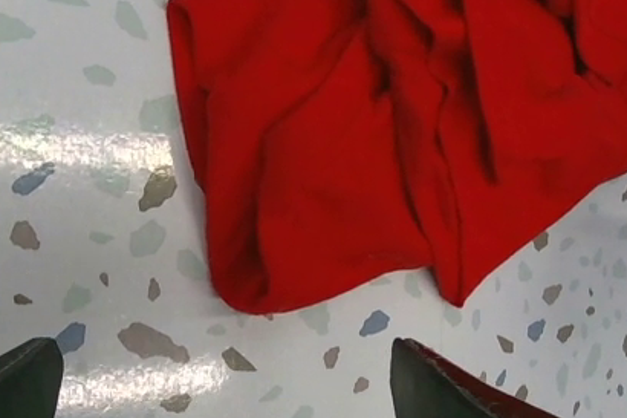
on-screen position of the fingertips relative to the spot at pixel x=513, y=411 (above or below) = above
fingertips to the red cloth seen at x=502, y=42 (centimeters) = 19
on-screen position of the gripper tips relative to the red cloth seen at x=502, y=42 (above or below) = below
